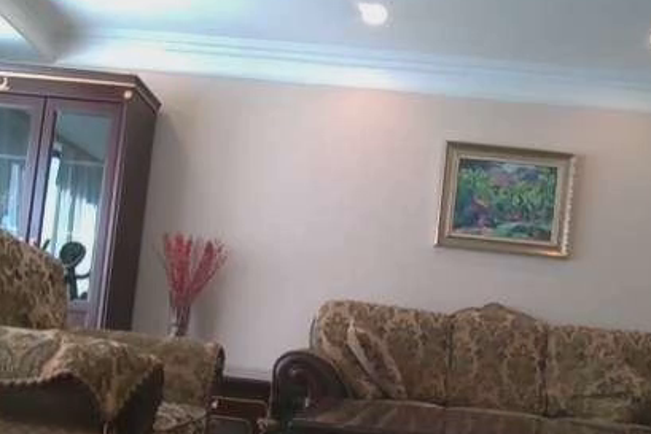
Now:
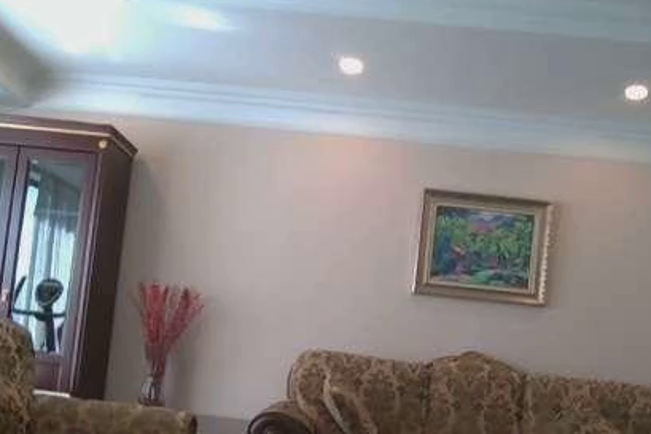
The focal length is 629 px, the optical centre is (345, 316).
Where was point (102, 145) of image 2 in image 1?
[127, 95]
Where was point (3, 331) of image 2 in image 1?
[37, 257]
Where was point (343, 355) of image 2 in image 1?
[365, 304]
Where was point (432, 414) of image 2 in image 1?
[455, 362]
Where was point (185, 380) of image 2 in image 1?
[209, 332]
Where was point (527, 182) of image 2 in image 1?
[550, 133]
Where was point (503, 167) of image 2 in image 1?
[526, 119]
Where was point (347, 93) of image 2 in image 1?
[371, 44]
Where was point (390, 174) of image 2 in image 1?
[413, 126]
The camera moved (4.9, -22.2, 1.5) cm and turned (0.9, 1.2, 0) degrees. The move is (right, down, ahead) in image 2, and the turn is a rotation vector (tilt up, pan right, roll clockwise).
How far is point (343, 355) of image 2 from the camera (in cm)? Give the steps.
Same point in image 1: (365, 304)
Lens distortion: small
Corrected for the turn = (365, 304) rotated by (-0.9, -1.2, 0) degrees = (352, 314)
Parallax in y = 314 - 355 = -41 px
Pixels from centre = 314 - 316 = -2 px
Depth = (focal length × move down - pixels from centre × move ahead) / parallax = (629 × (-22.2) - (-2) × 1.5) / (-41) = (-13963.8 - (-3)) / (-41) = -13960.8 / (-41) = 340.5 cm
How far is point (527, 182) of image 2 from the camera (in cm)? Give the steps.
Same point in image 1: (550, 133)
Lens distortion: small
Corrected for the turn = (550, 133) rotated by (-0.9, -1.2, 0) degrees = (535, 145)
Parallax in y = 145 - 182 = -37 px
Pixels from centre = 145 - 316 = -171 px
Depth = (focal length × move down - pixels from centre × move ahead) / parallax = (629 × (-22.2) - (-171) × 1.5) / (-37) = (-13963.8 - (-256.5)) / (-37) = -13707.3 / (-37) = 370.5 cm
